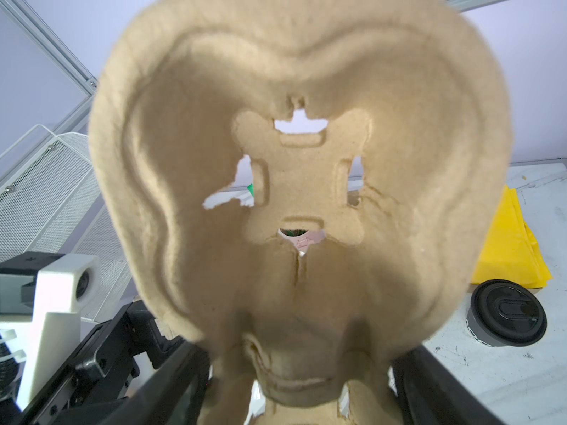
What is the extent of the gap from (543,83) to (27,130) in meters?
1.088

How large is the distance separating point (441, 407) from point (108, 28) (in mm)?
773

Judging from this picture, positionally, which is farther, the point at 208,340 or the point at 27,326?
the point at 27,326

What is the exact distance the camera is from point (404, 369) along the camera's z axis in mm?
77

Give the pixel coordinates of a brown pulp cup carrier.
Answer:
(301,176)

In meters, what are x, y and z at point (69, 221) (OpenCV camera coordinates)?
(-0.423, 0.015, 0.503)

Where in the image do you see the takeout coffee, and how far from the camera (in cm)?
[507,316], 33.4 cm

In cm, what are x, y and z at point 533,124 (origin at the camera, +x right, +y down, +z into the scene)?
(57.0, -18.8, 50.0)

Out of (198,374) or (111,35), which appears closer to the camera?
(198,374)

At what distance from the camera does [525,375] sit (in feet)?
1.239

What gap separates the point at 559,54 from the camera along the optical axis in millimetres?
394

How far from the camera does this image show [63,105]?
0.616 meters

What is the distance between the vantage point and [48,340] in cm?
17.0

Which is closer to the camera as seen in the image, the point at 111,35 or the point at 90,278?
the point at 90,278

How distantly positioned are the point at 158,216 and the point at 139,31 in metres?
0.042

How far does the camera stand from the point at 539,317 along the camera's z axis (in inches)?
12.54

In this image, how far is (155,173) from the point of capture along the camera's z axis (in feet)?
0.216

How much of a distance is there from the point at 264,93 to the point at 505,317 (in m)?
0.464

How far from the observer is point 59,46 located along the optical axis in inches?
23.09
